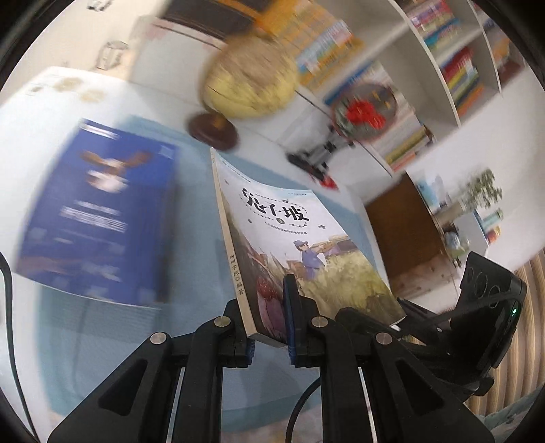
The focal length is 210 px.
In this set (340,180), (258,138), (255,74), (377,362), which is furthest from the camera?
(340,180)

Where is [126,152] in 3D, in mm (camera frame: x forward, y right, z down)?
(208, -180, -94)

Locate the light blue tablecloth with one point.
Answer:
[153,326]

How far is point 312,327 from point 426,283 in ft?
4.11

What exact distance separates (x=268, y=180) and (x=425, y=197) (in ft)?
2.41

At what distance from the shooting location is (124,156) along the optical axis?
20.4 cm

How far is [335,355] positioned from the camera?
6.1 centimetres

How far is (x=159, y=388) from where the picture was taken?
0.158 ft

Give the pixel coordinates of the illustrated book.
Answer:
(299, 245)

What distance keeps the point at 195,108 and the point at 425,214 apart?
81.2 cm

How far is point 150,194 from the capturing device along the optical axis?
0.21 metres

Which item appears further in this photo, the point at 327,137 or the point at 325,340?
the point at 327,137

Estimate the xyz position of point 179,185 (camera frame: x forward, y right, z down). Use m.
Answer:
(0.303, -0.140, -0.065)

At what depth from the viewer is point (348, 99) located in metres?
0.43

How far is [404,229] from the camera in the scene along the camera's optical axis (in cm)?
68.5

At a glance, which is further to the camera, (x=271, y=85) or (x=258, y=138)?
(x=258, y=138)

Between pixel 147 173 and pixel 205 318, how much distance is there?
19.0cm

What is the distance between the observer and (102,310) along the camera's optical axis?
155 millimetres

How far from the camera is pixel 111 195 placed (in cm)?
17.6
